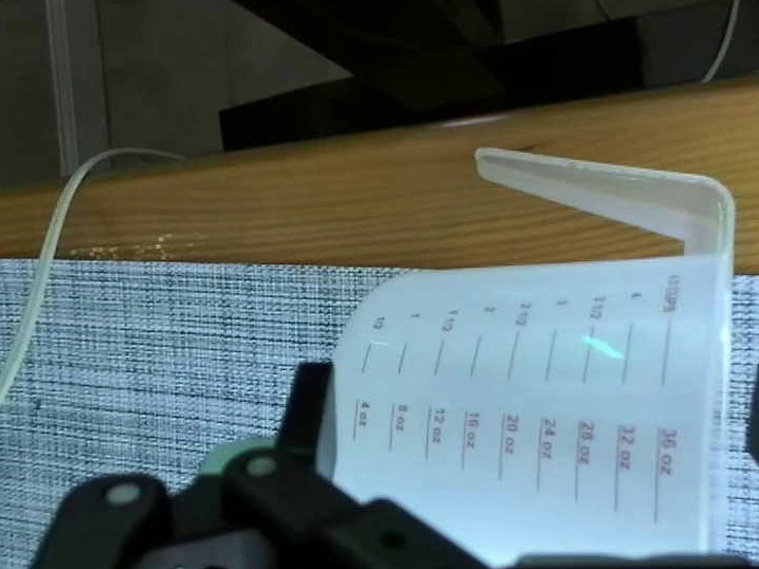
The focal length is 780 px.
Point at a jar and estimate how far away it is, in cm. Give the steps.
Pixel: (523, 400)
Endpoints: (334, 353), (730, 363)
Apparent size = √((730 - 334)² + (363 - 353)²) = 396 px
Physical size ≈ 11.7 cm
Distance = focal length · physical size / apparent size = 780 · 11.7 / 396 = 23.0 cm
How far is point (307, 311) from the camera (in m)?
0.355
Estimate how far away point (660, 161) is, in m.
0.307
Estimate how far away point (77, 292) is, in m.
0.392
